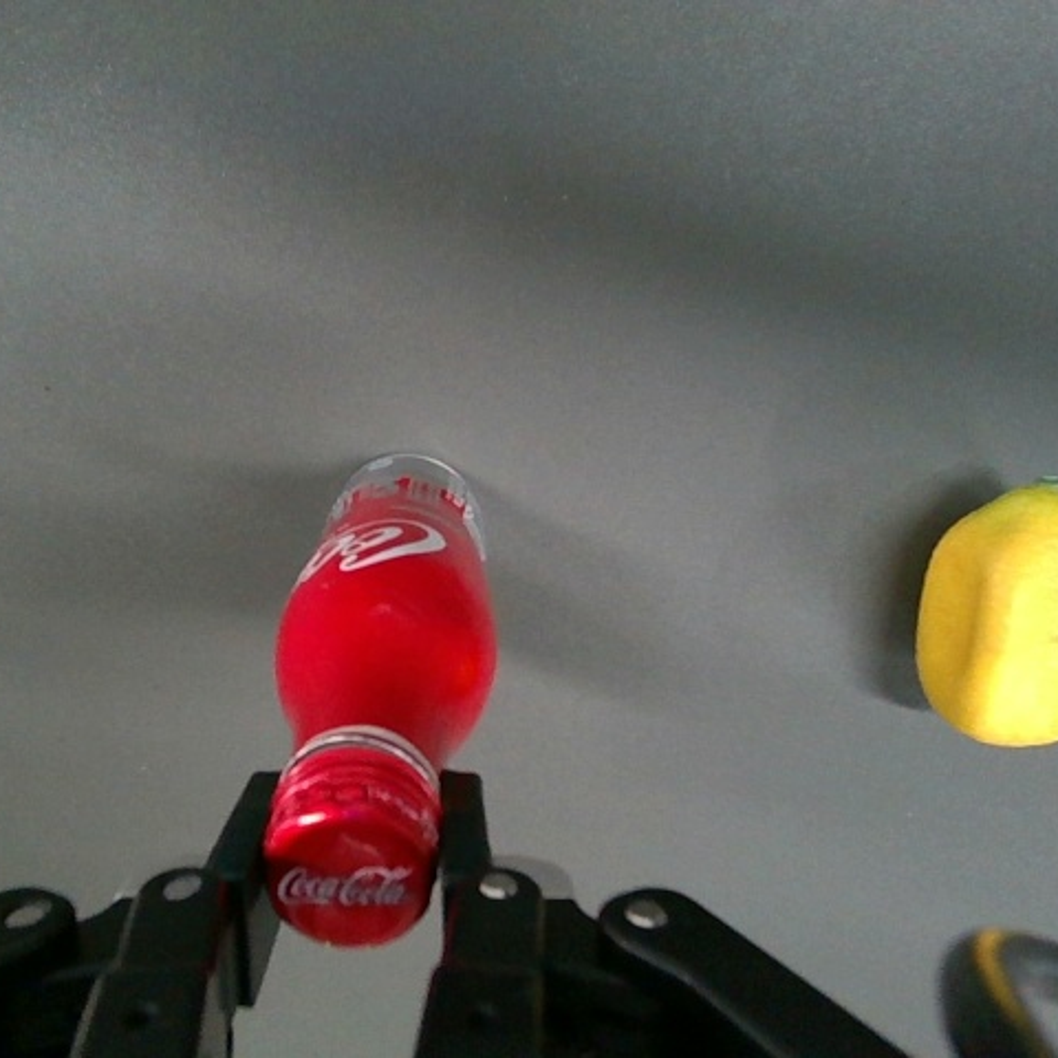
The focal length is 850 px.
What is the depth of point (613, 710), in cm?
31.7
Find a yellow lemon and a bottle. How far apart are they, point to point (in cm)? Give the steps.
Yellow lemon: pixel (1008, 607), depth ≈ 25.3 cm
Bottle: pixel (386, 640), depth ≈ 16.1 cm
Gap in the image plane ≈ 18.5 cm
Depth gap = 25.3 - 16.1 = 9.2 cm
Distance = √(gap in the image plane² + depth gap²) = √(18.5² + 9.2²) = 20.7 cm
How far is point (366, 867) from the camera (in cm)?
12.2
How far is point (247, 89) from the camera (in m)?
0.26
